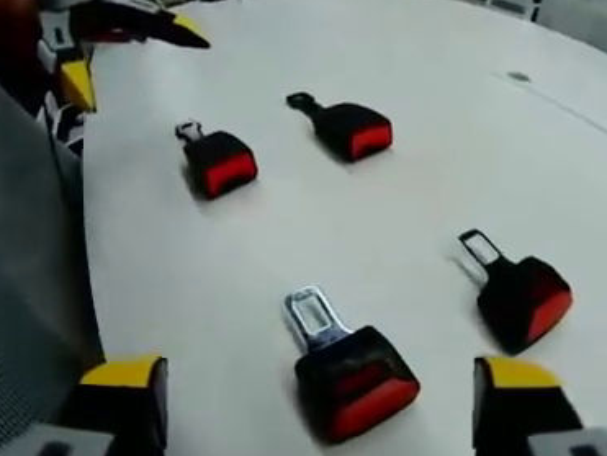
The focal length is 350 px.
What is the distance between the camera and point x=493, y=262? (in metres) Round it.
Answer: roughly 0.20 m
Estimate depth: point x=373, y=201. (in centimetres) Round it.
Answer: roughly 26 cm
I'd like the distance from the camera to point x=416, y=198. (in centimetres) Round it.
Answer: roughly 26 cm
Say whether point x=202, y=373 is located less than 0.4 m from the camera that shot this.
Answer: yes
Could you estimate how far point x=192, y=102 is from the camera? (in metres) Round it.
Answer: roughly 0.43 m
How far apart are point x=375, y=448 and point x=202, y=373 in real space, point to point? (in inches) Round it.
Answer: roughly 4 in
